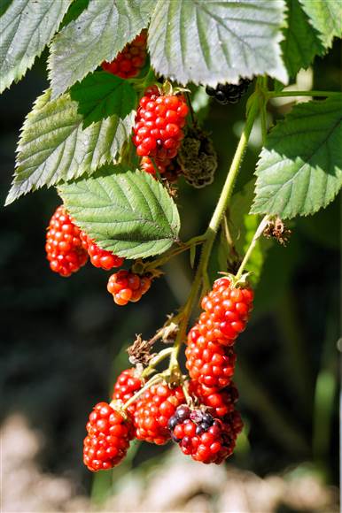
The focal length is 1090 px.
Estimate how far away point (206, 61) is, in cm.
33.0
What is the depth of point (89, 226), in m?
0.365
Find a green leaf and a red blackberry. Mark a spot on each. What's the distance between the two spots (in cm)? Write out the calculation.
Green leaf: pixel (63, 144), depth ≈ 37.4 cm
Red blackberry: pixel (159, 125), depth ≈ 35.5 cm
Offset across the image ≈ 3.4 cm
Depth offset = 37.4 − 35.5 = 1.9 cm
Distance = √(offset across the image² + depth offset²) = √(3.4² + 1.9²) = 3.9 cm
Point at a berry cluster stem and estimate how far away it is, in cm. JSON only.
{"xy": [214, 231], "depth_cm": 37.0}
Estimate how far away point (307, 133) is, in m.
0.363
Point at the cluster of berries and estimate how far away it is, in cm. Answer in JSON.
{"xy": [163, 421], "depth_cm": 37.6}
